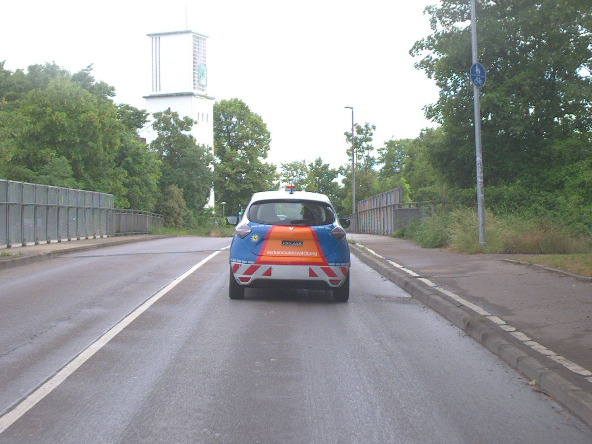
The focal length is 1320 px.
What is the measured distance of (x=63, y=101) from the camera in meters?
63.6

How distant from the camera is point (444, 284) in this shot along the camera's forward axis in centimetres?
2056

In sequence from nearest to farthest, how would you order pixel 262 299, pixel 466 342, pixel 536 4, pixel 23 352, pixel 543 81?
pixel 23 352 → pixel 466 342 → pixel 262 299 → pixel 543 81 → pixel 536 4

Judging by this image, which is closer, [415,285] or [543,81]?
[415,285]

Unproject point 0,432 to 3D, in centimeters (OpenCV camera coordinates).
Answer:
(-186, 131, 832)

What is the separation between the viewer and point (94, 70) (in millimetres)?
78989

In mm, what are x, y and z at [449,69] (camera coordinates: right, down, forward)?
(4752, -4704, 41170)

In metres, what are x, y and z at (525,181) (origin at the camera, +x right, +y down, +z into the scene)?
(6.96, -1.23, 40.16)

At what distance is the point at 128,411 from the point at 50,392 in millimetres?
1069

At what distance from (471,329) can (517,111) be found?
25.2 meters

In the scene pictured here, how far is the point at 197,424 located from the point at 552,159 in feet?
107

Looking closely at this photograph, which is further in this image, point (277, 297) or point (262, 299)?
point (277, 297)

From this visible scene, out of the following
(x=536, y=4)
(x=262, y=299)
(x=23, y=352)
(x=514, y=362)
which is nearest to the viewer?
(x=514, y=362)

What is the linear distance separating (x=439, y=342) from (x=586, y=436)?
512cm

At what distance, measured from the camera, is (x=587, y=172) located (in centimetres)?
3873

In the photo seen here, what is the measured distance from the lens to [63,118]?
62.0 m

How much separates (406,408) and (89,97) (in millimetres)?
55635

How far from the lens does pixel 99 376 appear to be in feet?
35.1

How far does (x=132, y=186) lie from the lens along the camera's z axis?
6554cm

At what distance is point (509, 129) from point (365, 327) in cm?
2616

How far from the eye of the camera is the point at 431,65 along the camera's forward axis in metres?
43.5

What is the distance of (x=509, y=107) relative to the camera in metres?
39.4

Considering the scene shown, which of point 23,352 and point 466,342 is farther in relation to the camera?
point 466,342
